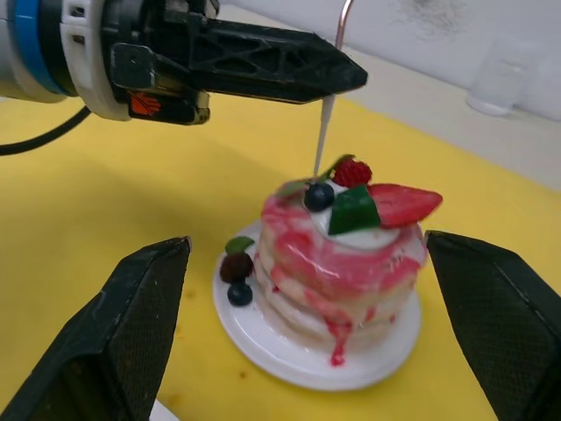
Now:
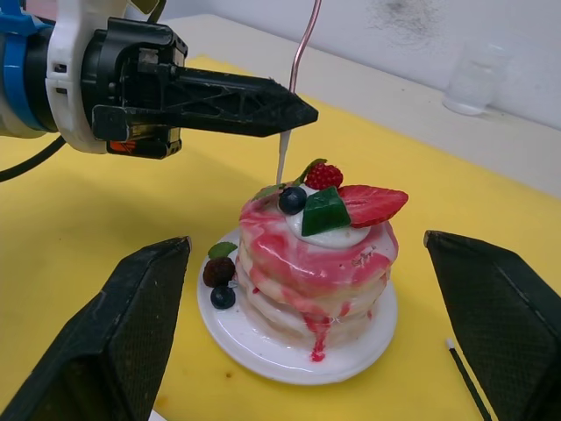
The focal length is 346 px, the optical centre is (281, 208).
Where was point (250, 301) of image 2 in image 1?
[268, 299]
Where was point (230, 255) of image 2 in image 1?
[247, 251]
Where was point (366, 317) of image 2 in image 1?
[389, 323]
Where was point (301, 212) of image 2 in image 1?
[328, 210]
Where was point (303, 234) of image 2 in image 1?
[330, 234]
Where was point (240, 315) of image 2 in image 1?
[257, 313]
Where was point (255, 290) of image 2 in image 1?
[275, 289]
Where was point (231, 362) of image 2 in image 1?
[246, 362]
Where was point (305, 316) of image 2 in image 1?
[327, 319]
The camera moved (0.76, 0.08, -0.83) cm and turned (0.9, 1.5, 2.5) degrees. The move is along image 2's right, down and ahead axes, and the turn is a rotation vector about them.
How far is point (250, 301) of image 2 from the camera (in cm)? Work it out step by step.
Match in image 1: (268, 299)
Lens distortion: small
With the camera's turn undone = (268, 299) rotated by (-0.9, -1.5, -2.5) degrees = (263, 306)
Disparity in x = 263 − 250 = 13 px
Pixels from centre = 263 − 281 = -18 px
Depth = (focal length × move right − pixels from centre × move ahead) ÷ disparity = (346 × 0.76 − (-18) × (-0.83)) ÷ 13 = (262.96 − 14.94) ÷ 13 = 248.02 ÷ 13 = 19.1 cm
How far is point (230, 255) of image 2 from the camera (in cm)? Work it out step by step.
Match in image 1: (247, 251)
Lens distortion: small
With the camera's turn undone = (247, 251) rotated by (-0.9, -1.5, -2.5) degrees = (240, 258)
Disparity in x = 240 − 230 = 10 px
Pixels from centre = 240 − 281 = -41 px
Depth = (focal length × move right − pixels from centre × move ahead) ÷ disparity = (346 × 0.76 − (-41) × (-0.83)) ÷ 10 = (262.96 − 34.03) ÷ 10 = 228.93 ÷ 10 = 22.9 cm
